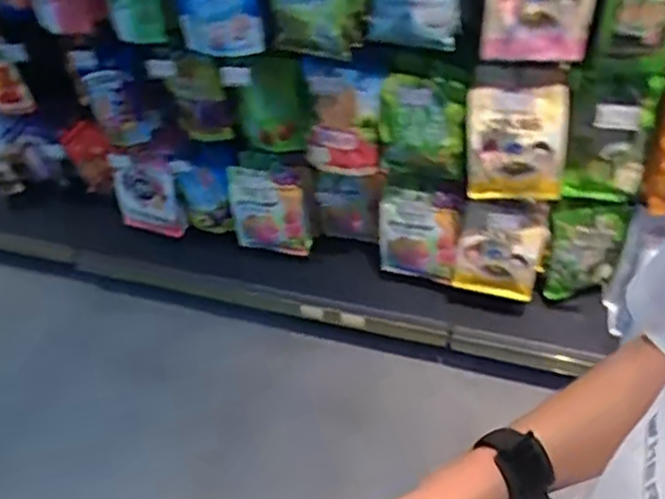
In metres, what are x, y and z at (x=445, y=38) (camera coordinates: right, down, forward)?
(0.212, -0.398, 1.270)

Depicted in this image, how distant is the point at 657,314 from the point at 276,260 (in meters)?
1.497

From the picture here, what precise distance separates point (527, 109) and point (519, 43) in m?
0.125

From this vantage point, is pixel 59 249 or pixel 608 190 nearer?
pixel 608 190

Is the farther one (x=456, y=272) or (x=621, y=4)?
(x=456, y=272)

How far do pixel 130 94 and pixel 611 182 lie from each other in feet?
3.702

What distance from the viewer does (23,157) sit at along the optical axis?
6.820 feet

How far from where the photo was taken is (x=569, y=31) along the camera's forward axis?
1.204 metres

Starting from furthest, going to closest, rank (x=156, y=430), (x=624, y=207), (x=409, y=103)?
(x=156, y=430)
(x=624, y=207)
(x=409, y=103)

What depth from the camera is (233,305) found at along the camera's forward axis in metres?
1.961

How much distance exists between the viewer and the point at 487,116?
1329 millimetres

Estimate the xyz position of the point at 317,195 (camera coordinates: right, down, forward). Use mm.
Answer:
(-38, -138, 1712)

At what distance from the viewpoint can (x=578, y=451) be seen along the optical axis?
45.4cm

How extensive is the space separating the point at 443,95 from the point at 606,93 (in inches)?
12.67

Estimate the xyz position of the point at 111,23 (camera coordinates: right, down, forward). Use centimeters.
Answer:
(-45.0, -46.0, 137.0)

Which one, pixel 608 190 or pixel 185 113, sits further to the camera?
pixel 185 113

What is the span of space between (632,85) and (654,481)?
1163mm

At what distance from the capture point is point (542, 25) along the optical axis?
118.2 centimetres

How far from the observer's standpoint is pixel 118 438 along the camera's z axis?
2.074 meters

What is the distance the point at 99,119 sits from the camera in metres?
1.833

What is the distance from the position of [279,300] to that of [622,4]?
1118mm

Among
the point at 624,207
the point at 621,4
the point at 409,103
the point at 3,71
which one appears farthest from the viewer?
the point at 3,71

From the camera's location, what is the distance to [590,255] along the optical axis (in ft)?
5.379
